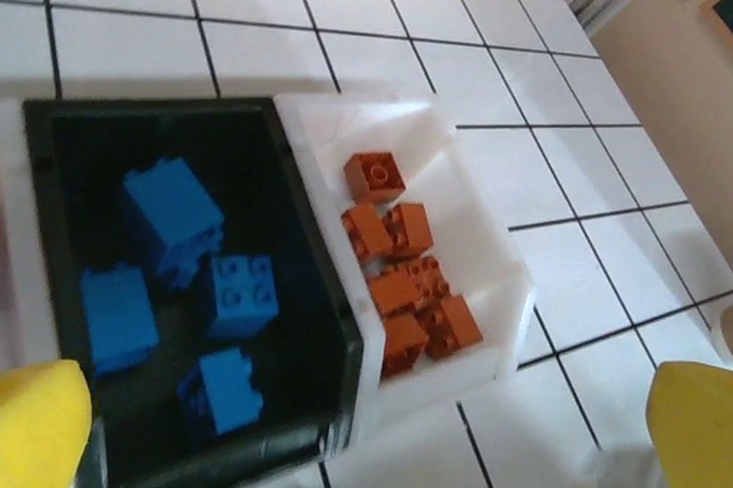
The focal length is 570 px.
When the gripper slides sideways to push the square blue plastic brick located at (117,300), which side of the gripper leads, left or right, from the camera's view?
A) right
B) left
-> B
Placing a thin print of this photo face up on a lightbox and looking down, which side would the square blue plastic brick located at (117,300) appear on: right or left?
A) left
B) right
-> A
